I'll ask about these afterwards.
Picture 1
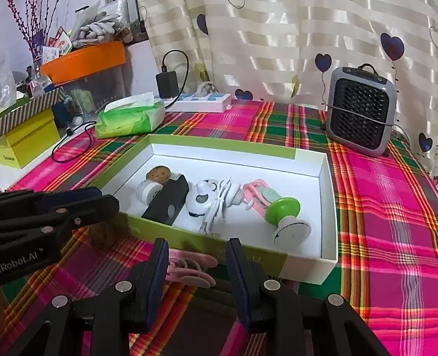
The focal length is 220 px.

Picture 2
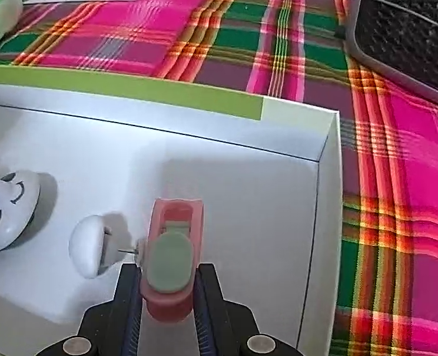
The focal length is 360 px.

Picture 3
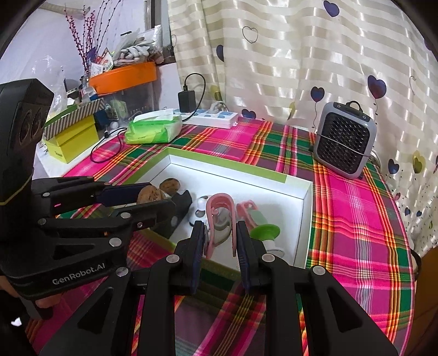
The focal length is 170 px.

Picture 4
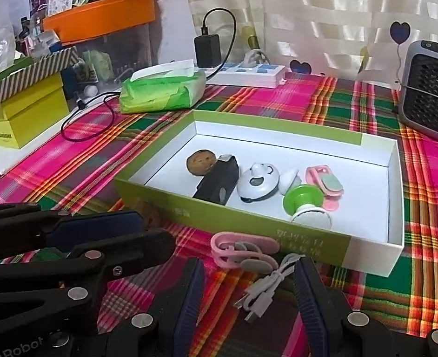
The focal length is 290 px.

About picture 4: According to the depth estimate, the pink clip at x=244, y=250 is 199 millimeters from the camera.
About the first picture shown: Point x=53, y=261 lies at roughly 82 millimeters from the camera.
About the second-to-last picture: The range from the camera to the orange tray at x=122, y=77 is 386 millimeters.
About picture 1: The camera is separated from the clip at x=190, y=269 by 147 millimeters.
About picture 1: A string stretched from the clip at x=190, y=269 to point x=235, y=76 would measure 481 millimeters.
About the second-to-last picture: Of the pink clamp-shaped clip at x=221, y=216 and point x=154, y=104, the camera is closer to the pink clamp-shaped clip at x=221, y=216.
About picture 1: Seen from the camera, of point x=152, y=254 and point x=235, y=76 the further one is point x=235, y=76.
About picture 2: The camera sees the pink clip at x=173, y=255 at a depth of 115 millimeters.
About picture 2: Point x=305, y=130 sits 180 millimeters from the camera.
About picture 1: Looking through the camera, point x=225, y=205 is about 206 millimeters away.
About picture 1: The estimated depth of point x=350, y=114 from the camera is 289 millimeters.
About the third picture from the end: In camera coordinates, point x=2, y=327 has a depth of 122 millimeters.
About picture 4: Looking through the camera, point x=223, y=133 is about 347 millimeters away.
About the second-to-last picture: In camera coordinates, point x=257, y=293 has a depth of 66 millimeters.
